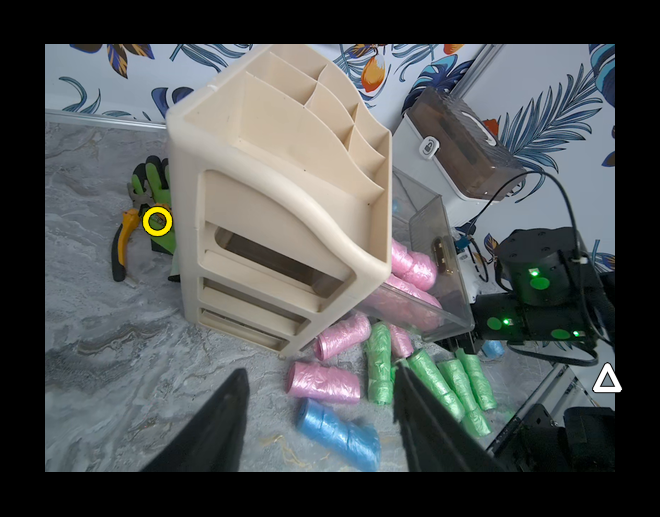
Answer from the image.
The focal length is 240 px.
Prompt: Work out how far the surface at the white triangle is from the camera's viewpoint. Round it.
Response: about 60 centimeters

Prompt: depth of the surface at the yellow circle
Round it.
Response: about 36 centimeters

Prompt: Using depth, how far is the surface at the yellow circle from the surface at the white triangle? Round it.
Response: about 101 centimeters

